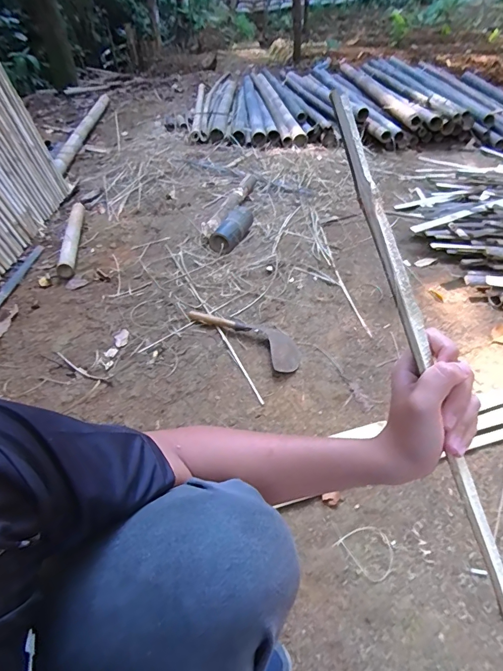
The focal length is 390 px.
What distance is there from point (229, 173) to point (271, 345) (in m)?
1.446

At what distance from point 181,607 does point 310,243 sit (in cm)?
148.1

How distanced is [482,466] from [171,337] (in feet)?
2.825

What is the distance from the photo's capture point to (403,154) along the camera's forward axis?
101.09 inches

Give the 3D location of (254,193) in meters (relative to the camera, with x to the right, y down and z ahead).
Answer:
(0.016, -0.703, 1.953)

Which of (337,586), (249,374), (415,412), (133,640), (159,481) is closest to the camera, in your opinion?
(133,640)

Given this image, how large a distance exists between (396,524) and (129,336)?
0.862 m

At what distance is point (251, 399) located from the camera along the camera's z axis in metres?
1.018

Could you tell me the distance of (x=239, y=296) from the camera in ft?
4.457

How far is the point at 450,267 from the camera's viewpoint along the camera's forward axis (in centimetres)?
146.8

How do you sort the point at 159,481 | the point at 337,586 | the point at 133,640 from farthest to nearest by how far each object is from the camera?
the point at 337,586, the point at 159,481, the point at 133,640

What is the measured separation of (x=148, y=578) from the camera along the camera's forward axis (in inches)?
10.85

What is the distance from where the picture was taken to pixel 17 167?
180.4 centimetres

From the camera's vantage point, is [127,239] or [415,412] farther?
[127,239]

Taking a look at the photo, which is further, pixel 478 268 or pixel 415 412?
pixel 478 268

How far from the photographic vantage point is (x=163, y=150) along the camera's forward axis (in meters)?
2.518

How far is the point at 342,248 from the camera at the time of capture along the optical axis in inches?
63.37

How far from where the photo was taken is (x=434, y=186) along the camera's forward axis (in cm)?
204.1

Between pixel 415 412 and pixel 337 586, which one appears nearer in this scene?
pixel 415 412

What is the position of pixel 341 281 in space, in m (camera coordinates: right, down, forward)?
(0.323, -0.195, 1.418)

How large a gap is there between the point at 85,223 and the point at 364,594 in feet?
5.833

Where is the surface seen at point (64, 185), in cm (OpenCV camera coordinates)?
(-100.2, -80.0, 211.3)

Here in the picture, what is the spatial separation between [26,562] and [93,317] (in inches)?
43.98
